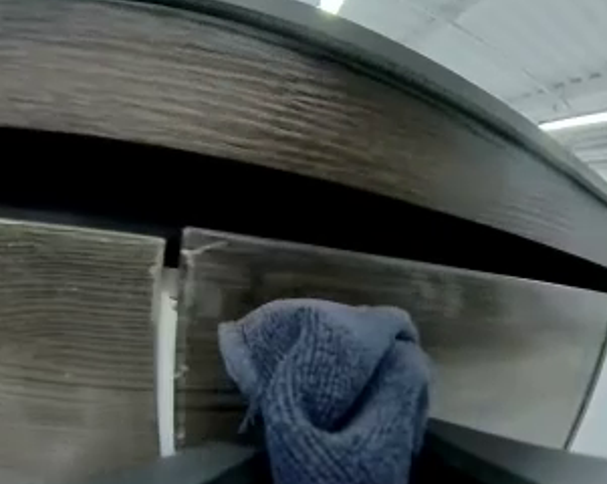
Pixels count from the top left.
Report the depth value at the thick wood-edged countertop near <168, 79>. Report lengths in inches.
3.8 inches.
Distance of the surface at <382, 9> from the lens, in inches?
The depth is 97.8 inches.
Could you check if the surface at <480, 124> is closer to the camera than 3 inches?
No.
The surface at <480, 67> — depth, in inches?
Close to 113.0 inches.
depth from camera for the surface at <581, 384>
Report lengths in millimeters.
Roughly 198 millimeters.
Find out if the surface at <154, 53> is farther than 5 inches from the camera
No.
